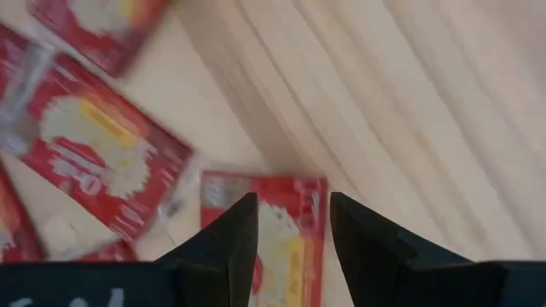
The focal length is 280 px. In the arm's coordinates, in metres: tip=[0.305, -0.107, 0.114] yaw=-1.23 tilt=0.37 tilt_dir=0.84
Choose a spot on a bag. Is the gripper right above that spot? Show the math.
Bag: at (281, 212)
Spot straight below the gripper: (310, 172)
Error right in the image ~ -0.022 m
Error up in the image ~ -0.032 m
Image right, in the arm's axes = (cos(yaw), sin(yaw)) = (cos(-1.23), sin(-1.23)) = (0.334, -0.942)
Image up, in the arm's axes = (-sin(yaw), cos(yaw)) = (0.942, 0.334)
Move = error right * image right + error up * image up = -0.022 * (0.334, -0.942) + (-0.032) * (0.942, 0.334) = (-0.037, 0.010) m
Target = tip + move = (0.305, -0.107) + (-0.037, 0.010) = (0.268, -0.097) m
Distance to move = sqrt((-0.037)**2 + 0.010**2) = 0.038 m
Lined up (within 0.02 m)? 0.038 >= 0.02, so no
